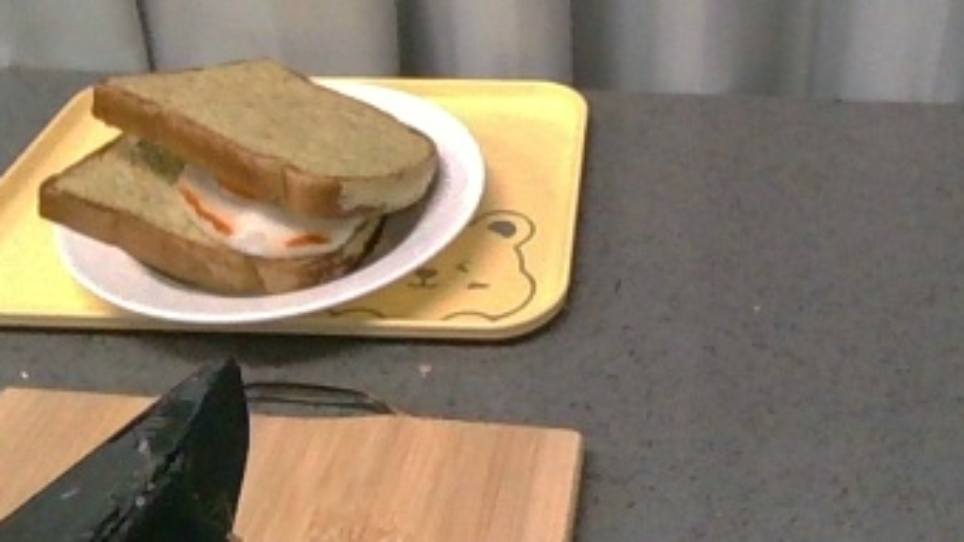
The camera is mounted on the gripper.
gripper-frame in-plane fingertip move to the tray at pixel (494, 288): 5.7cm left, then 26.7cm down.
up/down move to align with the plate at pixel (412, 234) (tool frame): 24.0cm down.
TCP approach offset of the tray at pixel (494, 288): 35.7cm.
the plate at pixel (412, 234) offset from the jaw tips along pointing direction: 36.3cm.
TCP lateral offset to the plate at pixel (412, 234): 9.5cm left.
